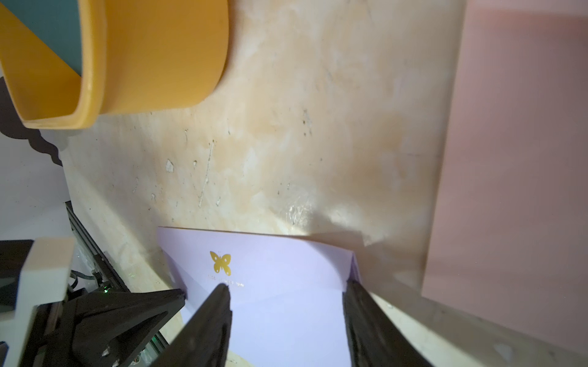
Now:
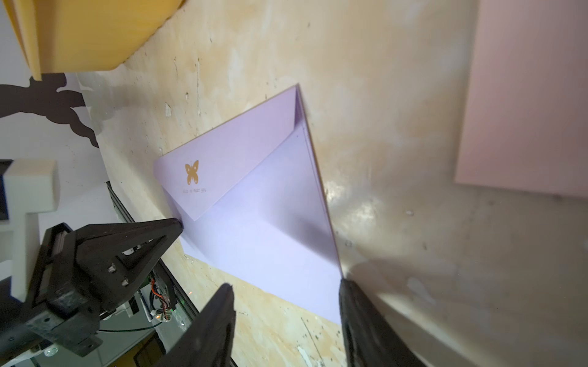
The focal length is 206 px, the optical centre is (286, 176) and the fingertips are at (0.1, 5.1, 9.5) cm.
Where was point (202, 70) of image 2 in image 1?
[216, 150]
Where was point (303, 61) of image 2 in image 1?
[314, 180]
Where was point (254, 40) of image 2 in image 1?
[272, 150]
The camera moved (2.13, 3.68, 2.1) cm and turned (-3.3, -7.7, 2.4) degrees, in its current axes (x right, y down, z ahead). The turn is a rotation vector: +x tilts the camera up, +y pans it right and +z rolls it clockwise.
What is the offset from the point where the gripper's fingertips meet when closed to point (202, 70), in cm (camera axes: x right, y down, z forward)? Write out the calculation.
In image 1: (216, 150)
Lens distortion: small
Corrected for the turn = (216, 150) rotated by (3.3, 7.7, -2.4) degrees = (244, 141)
Parallax in y = 141 - 70 = 71 px
Pixels from centre = 141 - 176 = -35 px
Depth = (focal length * move down - pixels from centre * move ahead) / parallax = (206 * 3.68 - (-35) * 2.1) / 71 = (758.08 - (-73.5)) / 71 = 831.58 / 71 = 11.7 cm
Right of the camera ≈ -4.8 cm
Down from the camera ≈ -5.6 cm
Offset = (right, down, depth) - fingertips = (-4.8, -5.6, 11.7) - (0.1, 5.1, 9.5) = (-4.9, -10.7, 2.2) cm
Between the fingers? no
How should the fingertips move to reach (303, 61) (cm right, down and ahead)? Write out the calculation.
In image 1: (314, 180)
Lens distortion: small, but non-square pixels can throw off triangulation
Depth by eye ≈ 8.0 cm
Right of the camera ≈ 0.6 cm
Down from the camera ≈ -4.2 cm
Offset = (right, down, depth) - fingertips = (0.6, -4.2, 8.0) - (0.1, 5.1, 9.5) = (0.5, -9.3, -1.5) cm
Between the fingers? no
